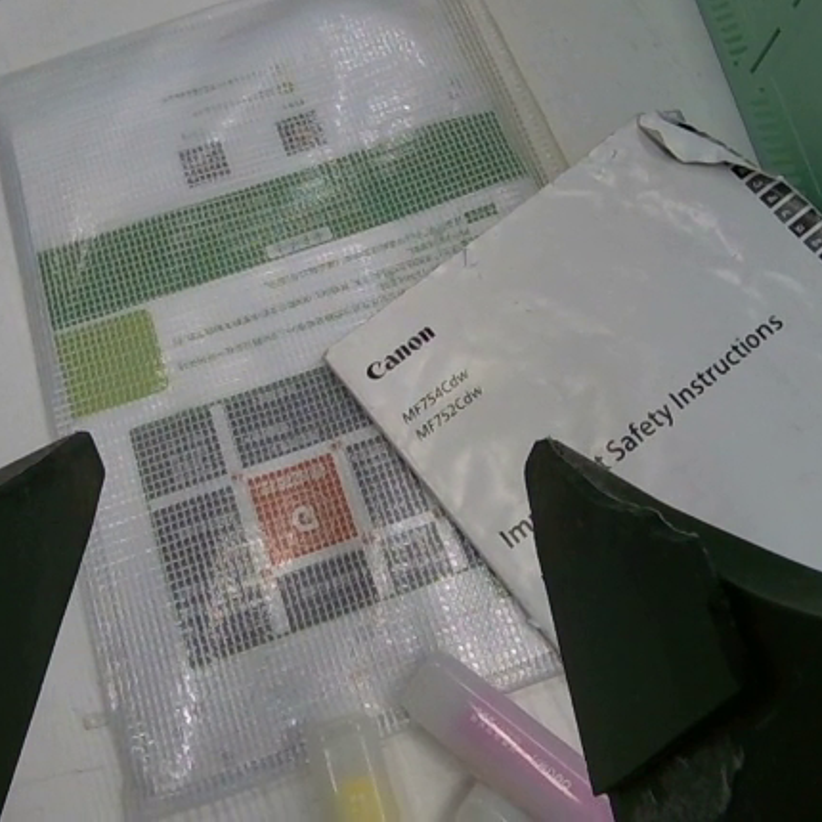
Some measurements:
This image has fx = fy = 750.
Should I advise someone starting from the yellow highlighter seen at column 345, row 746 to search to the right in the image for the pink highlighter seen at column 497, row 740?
Yes
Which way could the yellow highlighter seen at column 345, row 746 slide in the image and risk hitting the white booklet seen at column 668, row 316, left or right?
Right
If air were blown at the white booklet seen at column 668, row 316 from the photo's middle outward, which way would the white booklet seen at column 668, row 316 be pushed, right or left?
Right
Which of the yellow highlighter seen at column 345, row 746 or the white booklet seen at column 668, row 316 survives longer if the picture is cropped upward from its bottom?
The white booklet
